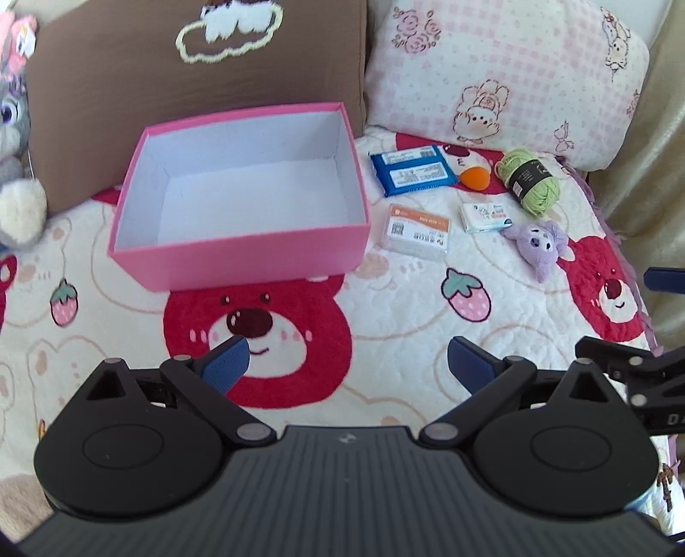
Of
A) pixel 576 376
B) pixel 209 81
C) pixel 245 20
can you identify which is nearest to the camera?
pixel 576 376

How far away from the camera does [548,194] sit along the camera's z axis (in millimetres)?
424

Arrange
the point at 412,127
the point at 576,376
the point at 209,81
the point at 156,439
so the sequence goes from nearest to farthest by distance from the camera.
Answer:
1. the point at 156,439
2. the point at 576,376
3. the point at 209,81
4. the point at 412,127

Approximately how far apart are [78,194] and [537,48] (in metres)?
0.826

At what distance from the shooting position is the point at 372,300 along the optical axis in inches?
15.36

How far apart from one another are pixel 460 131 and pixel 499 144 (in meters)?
0.092

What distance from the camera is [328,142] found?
0.455 metres

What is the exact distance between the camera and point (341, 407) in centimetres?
32.1

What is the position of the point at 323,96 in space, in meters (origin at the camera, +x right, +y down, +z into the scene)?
(-0.031, -0.245, 0.421)

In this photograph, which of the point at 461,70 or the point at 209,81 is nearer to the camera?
the point at 209,81

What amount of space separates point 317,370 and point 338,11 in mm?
464

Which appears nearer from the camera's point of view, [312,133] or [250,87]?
[250,87]

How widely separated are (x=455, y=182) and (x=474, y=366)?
426 millimetres

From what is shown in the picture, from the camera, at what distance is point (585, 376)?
2.85 inches

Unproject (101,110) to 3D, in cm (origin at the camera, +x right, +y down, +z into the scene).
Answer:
(-37.2, -23.4, 33.8)

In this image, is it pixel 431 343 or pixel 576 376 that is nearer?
pixel 576 376

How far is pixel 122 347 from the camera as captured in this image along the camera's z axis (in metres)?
0.325

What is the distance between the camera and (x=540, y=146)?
53.3 cm

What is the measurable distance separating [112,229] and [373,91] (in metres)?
0.433

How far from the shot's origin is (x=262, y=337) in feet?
1.164

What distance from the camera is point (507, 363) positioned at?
9.5 cm

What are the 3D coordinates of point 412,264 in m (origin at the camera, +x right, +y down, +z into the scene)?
(0.090, 0.000, 0.419)

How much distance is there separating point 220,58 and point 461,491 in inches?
18.89
